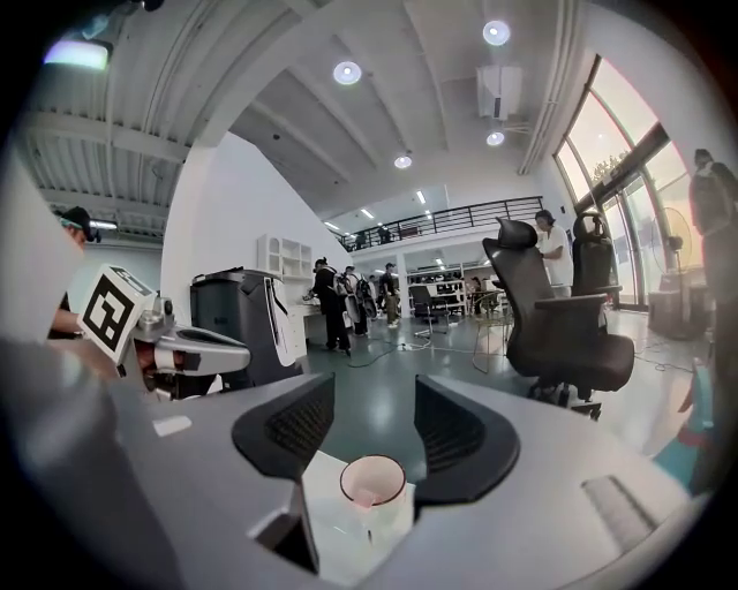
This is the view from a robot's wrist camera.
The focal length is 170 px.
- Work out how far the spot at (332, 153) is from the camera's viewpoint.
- Roughly 5.1 metres from the viewpoint.
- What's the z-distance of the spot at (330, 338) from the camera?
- Around 2.6 metres.
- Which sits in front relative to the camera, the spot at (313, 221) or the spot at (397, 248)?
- Looks like the spot at (313, 221).
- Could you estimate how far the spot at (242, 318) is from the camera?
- About 1.0 metres.
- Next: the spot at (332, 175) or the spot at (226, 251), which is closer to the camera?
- Going with the spot at (226, 251).
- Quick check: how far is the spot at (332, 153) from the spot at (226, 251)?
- My estimate is 5.4 metres.
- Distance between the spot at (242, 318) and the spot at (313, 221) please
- They're about 3.1 metres apart.
